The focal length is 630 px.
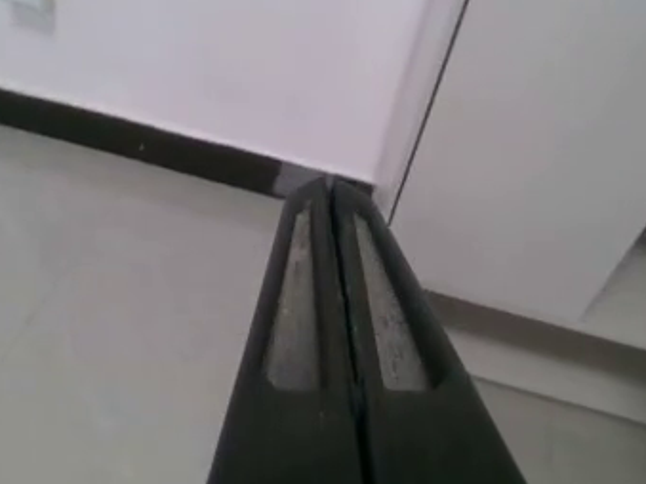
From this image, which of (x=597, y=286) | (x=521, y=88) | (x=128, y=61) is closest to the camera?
(x=521, y=88)

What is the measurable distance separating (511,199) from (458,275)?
106mm

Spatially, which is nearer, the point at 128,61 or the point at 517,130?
the point at 517,130

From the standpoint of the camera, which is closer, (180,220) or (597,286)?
(597,286)

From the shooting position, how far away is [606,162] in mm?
535

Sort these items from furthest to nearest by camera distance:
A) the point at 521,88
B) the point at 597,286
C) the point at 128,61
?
the point at 128,61 → the point at 597,286 → the point at 521,88

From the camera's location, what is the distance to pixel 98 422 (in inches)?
23.43

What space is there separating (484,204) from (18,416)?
489 millimetres

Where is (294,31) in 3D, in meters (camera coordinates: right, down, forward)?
(-0.037, -0.255, 0.740)

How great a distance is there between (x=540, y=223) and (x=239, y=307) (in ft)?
1.149

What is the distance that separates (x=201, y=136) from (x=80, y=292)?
0.902 ft

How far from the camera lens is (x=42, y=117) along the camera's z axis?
84.9 cm

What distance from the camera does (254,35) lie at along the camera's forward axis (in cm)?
74.8

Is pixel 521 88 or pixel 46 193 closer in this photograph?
pixel 521 88

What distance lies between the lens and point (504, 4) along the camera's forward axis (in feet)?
1.510

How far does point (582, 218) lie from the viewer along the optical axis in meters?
0.574

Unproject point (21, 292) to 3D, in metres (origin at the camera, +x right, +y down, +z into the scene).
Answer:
(-0.346, 0.058, 0.682)

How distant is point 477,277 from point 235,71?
396 mm

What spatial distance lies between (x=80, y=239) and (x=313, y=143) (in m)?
0.326

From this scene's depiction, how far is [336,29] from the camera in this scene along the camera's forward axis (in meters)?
0.732

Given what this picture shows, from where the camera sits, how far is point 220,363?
0.676m

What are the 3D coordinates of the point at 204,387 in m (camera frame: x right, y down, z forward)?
(-0.127, 0.154, 0.650)

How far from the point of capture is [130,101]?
827 mm
